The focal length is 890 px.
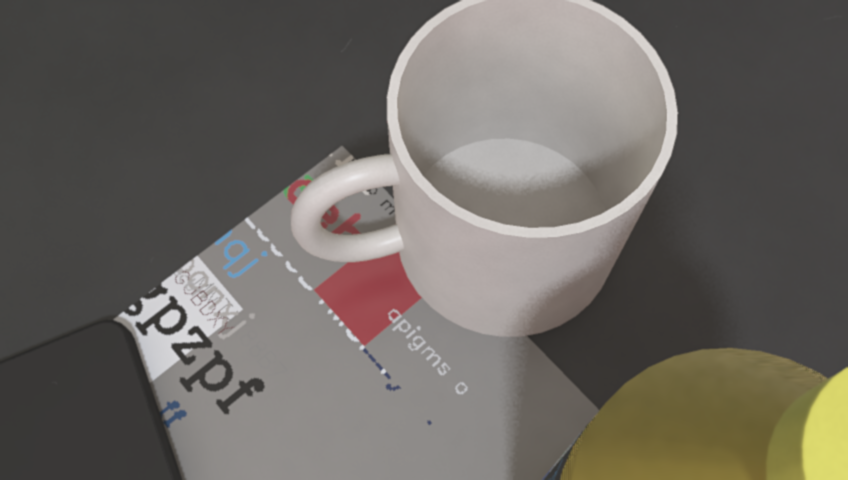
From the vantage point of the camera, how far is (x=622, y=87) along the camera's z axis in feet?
0.982

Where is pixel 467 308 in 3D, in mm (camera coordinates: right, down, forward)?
(16, 25, 320)

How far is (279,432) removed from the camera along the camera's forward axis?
32.7 cm

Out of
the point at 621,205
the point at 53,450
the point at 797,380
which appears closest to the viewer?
the point at 797,380

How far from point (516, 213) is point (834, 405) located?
246mm

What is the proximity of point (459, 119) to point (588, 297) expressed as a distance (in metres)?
0.084

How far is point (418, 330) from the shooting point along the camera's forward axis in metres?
0.341

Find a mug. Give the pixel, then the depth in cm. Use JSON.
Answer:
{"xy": [512, 156], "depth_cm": 36.6}

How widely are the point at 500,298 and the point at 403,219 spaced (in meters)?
0.042

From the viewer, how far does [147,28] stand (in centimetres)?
39.7

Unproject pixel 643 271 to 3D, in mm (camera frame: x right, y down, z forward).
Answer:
(87, 12, 351)

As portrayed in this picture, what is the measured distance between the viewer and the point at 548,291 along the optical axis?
0.296 metres

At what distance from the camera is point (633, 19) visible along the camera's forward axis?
0.398 m

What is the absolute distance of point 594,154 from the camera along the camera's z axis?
0.345 metres

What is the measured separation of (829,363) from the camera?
336 millimetres

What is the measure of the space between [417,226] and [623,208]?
2.65 inches

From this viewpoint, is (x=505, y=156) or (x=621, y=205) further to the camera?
(x=505, y=156)
